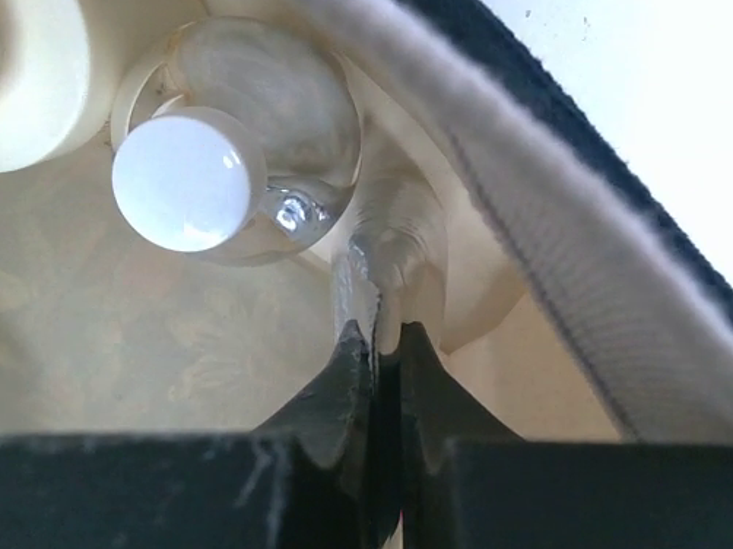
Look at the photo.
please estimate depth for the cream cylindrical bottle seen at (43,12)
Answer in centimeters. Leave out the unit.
13.6
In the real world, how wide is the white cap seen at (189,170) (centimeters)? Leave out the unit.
3.2
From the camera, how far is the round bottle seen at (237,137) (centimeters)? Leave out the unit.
12.0
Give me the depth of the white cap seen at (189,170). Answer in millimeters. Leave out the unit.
119
